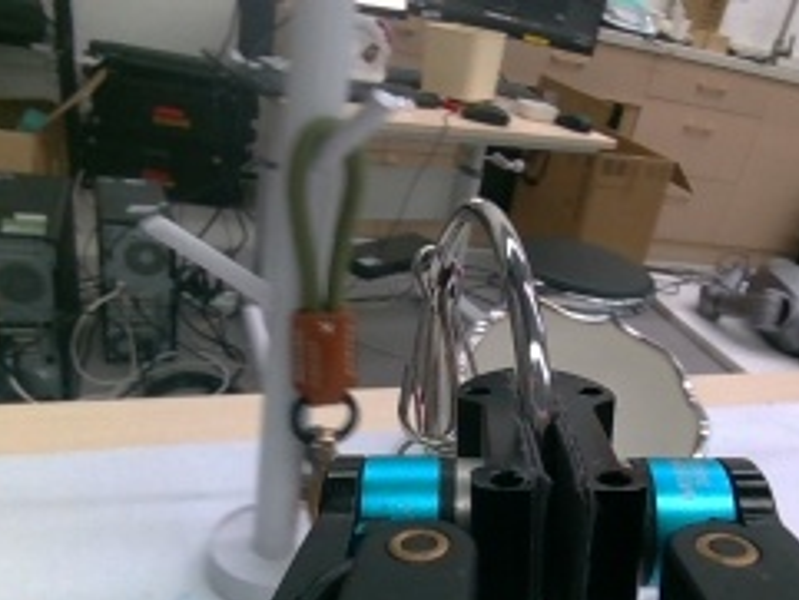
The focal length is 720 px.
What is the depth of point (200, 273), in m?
2.030
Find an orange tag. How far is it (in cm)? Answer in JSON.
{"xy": [323, 329], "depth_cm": 25.8}
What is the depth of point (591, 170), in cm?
222.3
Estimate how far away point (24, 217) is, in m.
1.380
